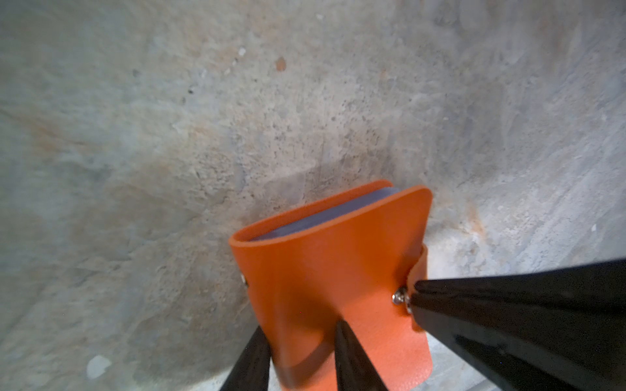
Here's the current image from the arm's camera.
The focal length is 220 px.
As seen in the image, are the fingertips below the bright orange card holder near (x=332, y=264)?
yes
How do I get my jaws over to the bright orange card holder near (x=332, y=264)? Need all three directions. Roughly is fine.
1 centimeter to the right / 4 centimeters up / 0 centimeters back
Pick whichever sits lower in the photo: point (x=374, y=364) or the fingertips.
point (x=374, y=364)
